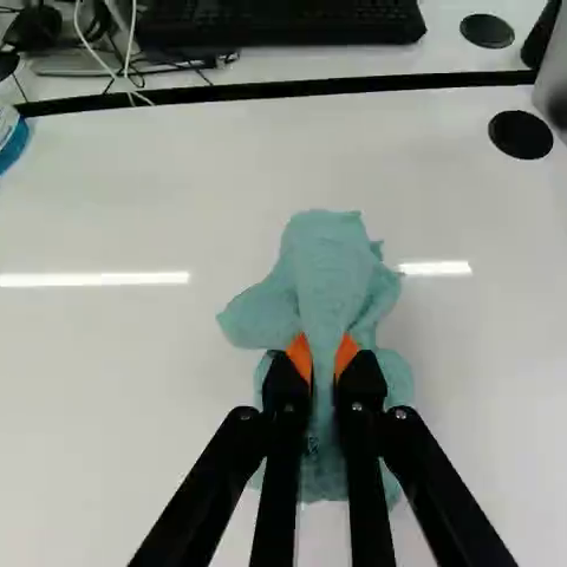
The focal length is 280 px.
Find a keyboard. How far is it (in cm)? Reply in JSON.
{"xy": [171, 24], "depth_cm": 40.7}
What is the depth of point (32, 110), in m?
0.411
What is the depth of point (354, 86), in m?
0.420
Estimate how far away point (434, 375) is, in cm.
28.6
